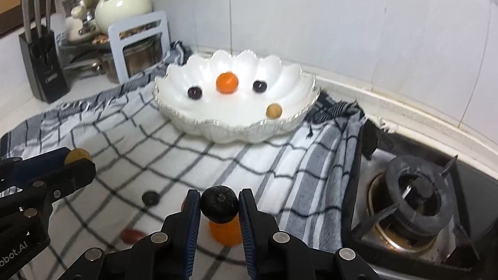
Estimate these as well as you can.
Which of the wrinkled black fruit at pixel x=219, y=202 or the orange fruit at pixel x=227, y=82 leaves more empty space between itself and the bottom of the image?
The orange fruit.
If someone wrongly assumed the wrinkled black fruit at pixel x=219, y=202 and the orange fruit at pixel x=227, y=82 were equally far from the camera, would they overestimate or underestimate how big the orange fruit at pixel x=227, y=82 is compared with the wrinkled black fruit at pixel x=219, y=202?
Underestimate.
If a photographer sorted just the wrinkled black fruit at pixel x=219, y=202 and the orange fruit at pixel x=227, y=82 into near and far layers, would the orange fruit at pixel x=227, y=82 go in the background or the foreground?
The background.
If the arm is centered on the wrinkled black fruit at pixel x=219, y=202 and needs to be centered on the knife block at pixel x=49, y=85, does it move left or right in the camera view?
Left.
Suppose the orange fruit at pixel x=227, y=82 is pushed on its right side, camera view. Does it slide toward the knife block at pixel x=49, y=85?
Yes.
A scan reads the image's pixels row by row starting from the bottom. Which does it reach first, the wrinkled black fruit at pixel x=219, y=202 or the knife block at pixel x=49, y=85?
The wrinkled black fruit.
